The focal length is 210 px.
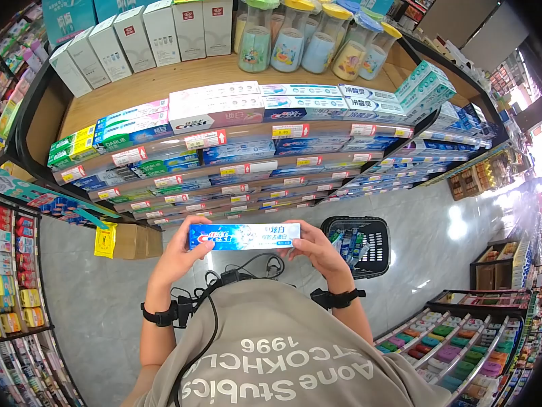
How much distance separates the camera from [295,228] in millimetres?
414

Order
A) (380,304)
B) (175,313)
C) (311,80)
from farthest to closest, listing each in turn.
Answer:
(380,304)
(311,80)
(175,313)

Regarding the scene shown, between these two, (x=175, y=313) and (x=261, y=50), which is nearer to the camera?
(x=175, y=313)

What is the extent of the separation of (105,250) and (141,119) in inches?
39.00

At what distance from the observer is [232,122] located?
0.43 metres

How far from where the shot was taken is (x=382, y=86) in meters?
0.64

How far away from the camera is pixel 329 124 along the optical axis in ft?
1.74

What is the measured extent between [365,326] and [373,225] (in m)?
1.12

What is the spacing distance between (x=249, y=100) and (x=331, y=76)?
343 mm

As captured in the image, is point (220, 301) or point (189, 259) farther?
point (220, 301)

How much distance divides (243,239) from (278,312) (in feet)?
0.56

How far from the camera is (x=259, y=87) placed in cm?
42.3

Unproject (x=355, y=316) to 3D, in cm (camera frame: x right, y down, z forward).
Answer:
(19.7, 25.5, 39.8)

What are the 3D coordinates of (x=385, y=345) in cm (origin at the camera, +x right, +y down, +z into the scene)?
(97.6, 116.6, 124.1)

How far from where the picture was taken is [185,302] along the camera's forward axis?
1.241 feet

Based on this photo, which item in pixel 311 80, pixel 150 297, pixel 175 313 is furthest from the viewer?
pixel 311 80

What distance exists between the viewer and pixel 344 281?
0.41 metres

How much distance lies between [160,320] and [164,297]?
0.177 feet

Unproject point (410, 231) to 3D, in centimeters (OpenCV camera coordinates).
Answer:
(142.8, 27.4, 176.4)

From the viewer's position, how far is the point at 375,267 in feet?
4.21

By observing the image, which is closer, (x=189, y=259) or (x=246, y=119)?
(x=189, y=259)

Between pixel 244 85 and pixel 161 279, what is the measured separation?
1.439 ft

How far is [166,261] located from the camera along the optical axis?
1.104 ft
